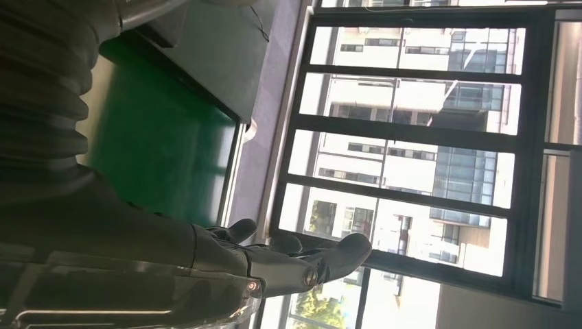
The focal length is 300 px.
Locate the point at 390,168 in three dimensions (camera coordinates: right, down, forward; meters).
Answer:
(0.981, 0.006, 2.876)

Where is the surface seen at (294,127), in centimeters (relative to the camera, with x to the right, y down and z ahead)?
(5.1, -44.6, 319.6)

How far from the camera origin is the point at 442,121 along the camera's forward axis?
279.3 cm

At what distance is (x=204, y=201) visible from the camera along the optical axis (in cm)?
73.7

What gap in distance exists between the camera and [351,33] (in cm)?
331.1

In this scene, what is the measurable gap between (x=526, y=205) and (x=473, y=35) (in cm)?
167.0

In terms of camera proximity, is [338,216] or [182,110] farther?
[338,216]

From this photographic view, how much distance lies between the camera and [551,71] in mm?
2511

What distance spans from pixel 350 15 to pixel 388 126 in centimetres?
136.4

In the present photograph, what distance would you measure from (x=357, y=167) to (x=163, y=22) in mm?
2758

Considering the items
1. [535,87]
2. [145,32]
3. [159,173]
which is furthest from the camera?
[535,87]

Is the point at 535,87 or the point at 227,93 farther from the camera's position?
the point at 535,87

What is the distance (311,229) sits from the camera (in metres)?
3.05

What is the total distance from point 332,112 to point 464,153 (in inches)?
52.40

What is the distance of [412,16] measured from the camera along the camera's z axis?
3.09m

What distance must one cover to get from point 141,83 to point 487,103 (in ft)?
9.99

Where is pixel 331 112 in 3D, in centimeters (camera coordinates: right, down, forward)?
(45.1, -60.1, 319.3)

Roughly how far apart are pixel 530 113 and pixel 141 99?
3103mm

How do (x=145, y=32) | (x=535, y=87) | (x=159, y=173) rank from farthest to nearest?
1. (x=535, y=87)
2. (x=159, y=173)
3. (x=145, y=32)

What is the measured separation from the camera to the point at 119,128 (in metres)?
0.47

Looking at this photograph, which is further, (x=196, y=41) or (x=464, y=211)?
(x=464, y=211)

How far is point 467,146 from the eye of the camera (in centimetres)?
267.5

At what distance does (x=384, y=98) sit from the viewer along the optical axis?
3038mm
